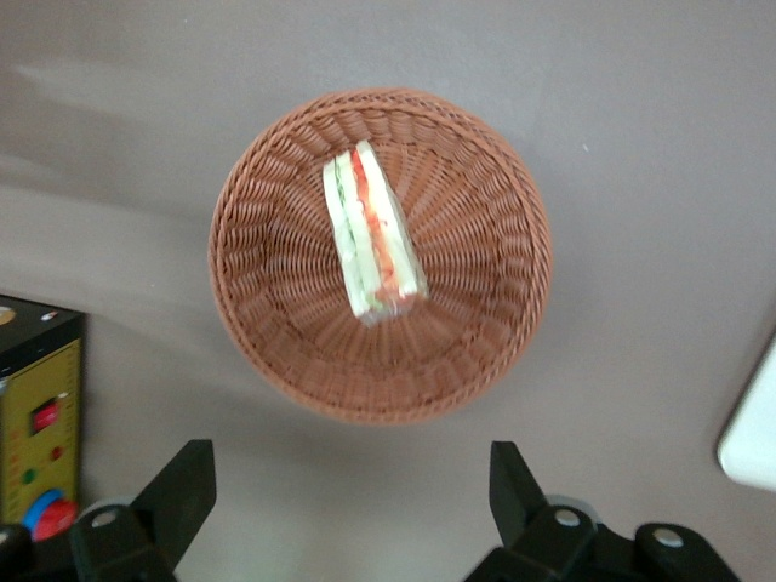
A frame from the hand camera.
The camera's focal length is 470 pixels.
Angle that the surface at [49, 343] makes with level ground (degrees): 89
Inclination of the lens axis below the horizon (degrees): 75
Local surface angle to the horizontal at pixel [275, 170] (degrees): 53
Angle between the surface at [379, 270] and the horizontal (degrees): 42
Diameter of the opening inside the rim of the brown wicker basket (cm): 27.4
